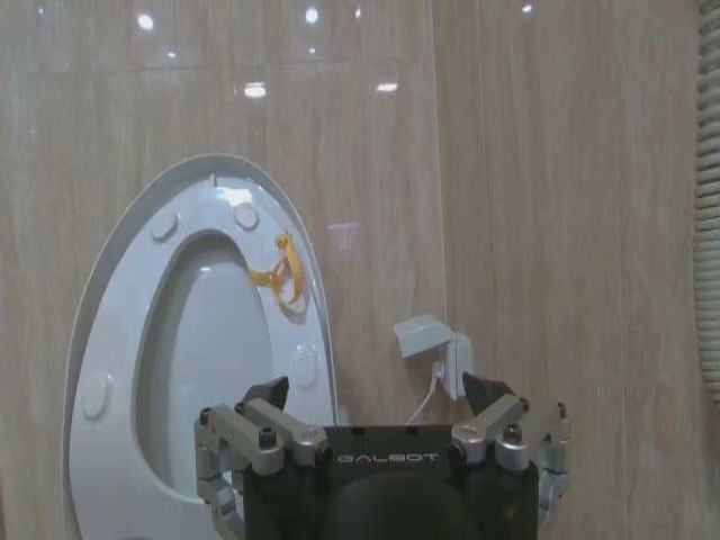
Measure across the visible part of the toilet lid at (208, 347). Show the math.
Physical size: about 36.4 cm
Edges: (71, 347), (330, 347)
Size in pixels = 330 - 71 = 259 px
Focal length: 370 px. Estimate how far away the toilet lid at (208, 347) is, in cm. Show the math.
Depth = focal length * physical size / size in pixels = 370 * 36.4 / 259 = 52.0 cm
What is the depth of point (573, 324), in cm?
43.7
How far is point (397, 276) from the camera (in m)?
0.883
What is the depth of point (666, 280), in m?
0.316
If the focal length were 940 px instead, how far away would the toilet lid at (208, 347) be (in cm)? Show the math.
Depth = focal length * physical size / size in pixels = 940 * 36.4 / 259 = 132.1 cm
